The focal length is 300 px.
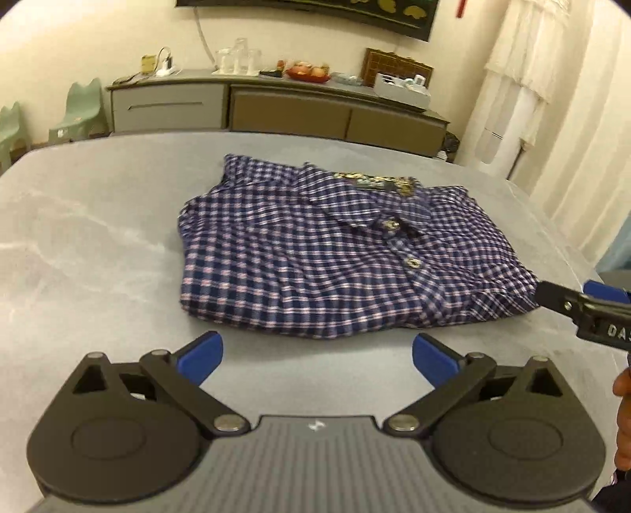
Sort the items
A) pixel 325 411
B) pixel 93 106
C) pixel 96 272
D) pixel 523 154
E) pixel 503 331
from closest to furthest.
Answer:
pixel 325 411 < pixel 96 272 < pixel 503 331 < pixel 93 106 < pixel 523 154

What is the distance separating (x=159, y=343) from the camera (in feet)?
0.605

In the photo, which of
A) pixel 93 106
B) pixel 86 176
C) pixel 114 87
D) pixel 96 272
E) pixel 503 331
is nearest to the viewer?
pixel 96 272

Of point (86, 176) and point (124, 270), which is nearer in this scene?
point (124, 270)

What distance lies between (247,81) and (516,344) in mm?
1342

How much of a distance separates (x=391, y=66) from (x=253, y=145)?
4.517 ft

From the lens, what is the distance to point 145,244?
0.824 feet

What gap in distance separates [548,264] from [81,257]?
2.127 ft

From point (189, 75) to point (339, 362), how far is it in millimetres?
1460

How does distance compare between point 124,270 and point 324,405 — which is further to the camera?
point 124,270

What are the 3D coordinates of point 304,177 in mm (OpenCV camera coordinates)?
(-13, -108, 336)

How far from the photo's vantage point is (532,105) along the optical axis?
3.588 feet

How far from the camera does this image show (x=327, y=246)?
0.906ft

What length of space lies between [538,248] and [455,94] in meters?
1.592

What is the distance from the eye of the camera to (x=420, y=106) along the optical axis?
1221 millimetres

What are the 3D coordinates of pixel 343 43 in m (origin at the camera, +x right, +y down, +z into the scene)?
(0.155, -1.233, 1.244)

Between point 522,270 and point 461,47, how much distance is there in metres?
1.776

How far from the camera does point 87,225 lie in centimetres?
25.4

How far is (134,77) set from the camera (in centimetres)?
105.7

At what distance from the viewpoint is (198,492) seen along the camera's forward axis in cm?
4.0

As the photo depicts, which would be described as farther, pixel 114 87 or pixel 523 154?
pixel 523 154

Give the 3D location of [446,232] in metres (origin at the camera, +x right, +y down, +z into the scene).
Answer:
(0.150, -0.042, 0.310)

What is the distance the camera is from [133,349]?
175 millimetres
